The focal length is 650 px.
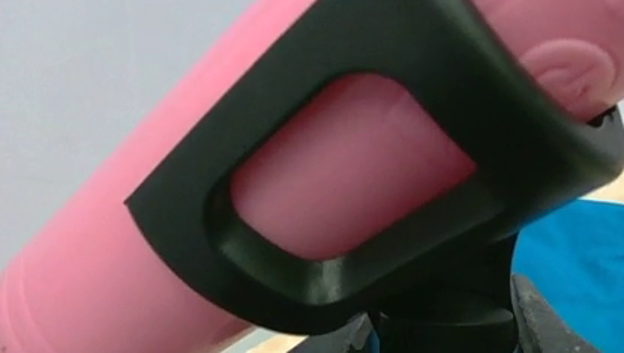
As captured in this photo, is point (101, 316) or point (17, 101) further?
point (17, 101)

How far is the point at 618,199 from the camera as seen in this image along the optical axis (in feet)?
1.797

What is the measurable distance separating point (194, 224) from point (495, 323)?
1.90 inches

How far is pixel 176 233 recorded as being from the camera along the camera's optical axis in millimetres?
68

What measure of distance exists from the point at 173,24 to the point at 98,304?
1.255 ft

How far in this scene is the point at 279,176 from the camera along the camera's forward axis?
0.210 feet

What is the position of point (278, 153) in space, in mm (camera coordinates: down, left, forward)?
(-2, 3, 63)

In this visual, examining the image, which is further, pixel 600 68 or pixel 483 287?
pixel 483 287

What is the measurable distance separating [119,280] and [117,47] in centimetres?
38.0

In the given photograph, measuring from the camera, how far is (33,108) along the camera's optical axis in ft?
1.411

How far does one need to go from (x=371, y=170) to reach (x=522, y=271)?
17.78 inches

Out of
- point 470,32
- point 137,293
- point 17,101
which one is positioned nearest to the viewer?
point 470,32

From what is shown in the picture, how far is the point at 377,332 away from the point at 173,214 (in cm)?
4.6

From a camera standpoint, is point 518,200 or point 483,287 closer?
point 518,200

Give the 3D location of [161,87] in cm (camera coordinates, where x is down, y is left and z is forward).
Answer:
(-5.7, 9.5, 45.7)

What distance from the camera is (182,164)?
0.067 metres

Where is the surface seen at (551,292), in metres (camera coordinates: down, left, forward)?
(0.085, -0.176, 0.453)

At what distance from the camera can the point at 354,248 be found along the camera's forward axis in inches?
2.70

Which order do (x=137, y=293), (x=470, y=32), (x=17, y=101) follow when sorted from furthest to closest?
(x=17, y=101), (x=137, y=293), (x=470, y=32)

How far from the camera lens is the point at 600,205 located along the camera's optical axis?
0.489 m

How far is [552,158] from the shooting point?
0.053 meters

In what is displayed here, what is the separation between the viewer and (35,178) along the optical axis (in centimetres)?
44.6
